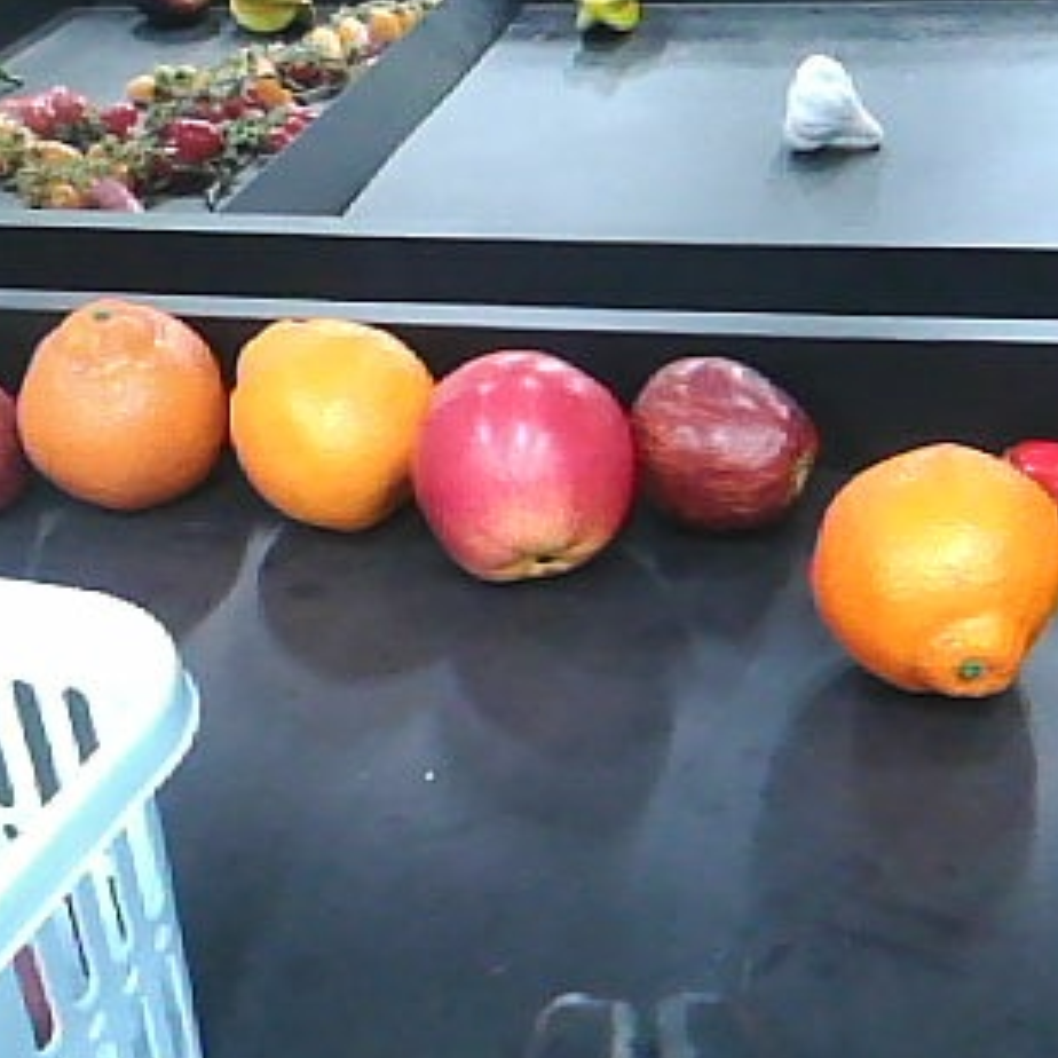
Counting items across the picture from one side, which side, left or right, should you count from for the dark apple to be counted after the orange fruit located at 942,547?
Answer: right
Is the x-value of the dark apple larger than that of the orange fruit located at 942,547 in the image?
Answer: no
